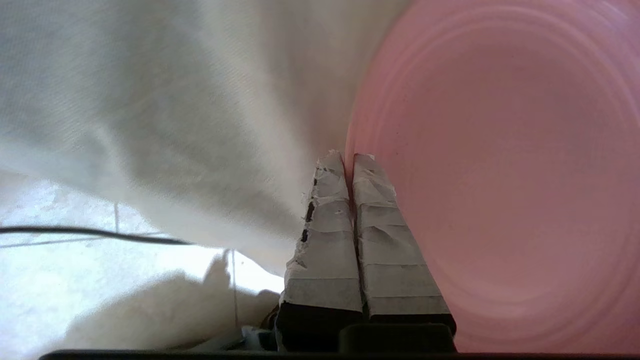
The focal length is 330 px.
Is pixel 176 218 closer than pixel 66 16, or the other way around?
pixel 66 16

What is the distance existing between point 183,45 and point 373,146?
9.1cm

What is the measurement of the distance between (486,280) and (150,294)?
547 millimetres

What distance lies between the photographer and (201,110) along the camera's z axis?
0.413 feet

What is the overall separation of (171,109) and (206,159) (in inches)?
0.88

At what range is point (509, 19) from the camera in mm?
167

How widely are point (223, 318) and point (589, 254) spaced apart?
567mm

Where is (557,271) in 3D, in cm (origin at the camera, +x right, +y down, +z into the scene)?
(14.3, 5.3, 19.6)

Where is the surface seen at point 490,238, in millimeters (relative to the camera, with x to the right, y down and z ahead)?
(99, 32, 191)

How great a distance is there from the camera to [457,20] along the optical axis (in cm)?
16.0

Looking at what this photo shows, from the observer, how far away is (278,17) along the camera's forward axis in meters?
0.131

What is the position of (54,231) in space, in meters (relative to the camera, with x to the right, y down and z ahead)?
(-0.415, 0.073, 0.503)

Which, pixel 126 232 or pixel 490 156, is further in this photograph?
pixel 126 232

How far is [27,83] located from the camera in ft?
0.355

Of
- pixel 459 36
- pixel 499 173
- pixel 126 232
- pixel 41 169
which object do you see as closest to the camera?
pixel 41 169

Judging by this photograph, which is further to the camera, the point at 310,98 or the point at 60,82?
the point at 310,98

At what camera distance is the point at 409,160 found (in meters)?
0.170

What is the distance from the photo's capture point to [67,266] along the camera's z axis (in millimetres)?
511

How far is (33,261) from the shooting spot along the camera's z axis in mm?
496

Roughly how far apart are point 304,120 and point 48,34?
0.299ft

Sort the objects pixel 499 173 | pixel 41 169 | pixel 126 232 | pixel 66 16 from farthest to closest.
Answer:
pixel 126 232, pixel 499 173, pixel 41 169, pixel 66 16

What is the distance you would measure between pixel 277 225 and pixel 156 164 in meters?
0.056

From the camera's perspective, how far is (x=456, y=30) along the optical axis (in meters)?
0.162
